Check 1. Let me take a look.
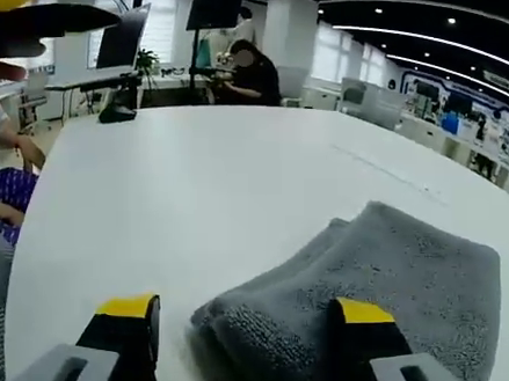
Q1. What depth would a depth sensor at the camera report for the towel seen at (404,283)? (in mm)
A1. 124

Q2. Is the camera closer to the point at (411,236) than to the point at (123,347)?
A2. No.

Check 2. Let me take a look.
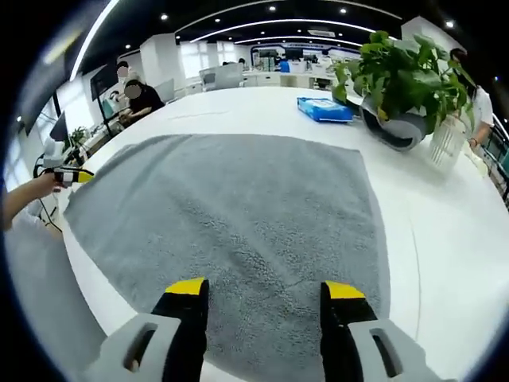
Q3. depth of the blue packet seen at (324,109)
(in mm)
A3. 347

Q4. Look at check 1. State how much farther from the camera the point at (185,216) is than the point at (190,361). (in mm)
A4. 122

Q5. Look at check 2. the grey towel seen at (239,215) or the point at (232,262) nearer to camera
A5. point at (232,262)

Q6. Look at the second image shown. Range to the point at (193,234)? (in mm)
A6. 161

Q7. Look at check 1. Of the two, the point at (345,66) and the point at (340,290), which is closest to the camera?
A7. point at (340,290)

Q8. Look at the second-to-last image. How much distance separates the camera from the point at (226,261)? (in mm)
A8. 184

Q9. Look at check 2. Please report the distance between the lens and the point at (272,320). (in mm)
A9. 103

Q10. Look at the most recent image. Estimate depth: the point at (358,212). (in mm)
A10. 167

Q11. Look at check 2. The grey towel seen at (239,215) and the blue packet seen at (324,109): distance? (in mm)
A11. 346

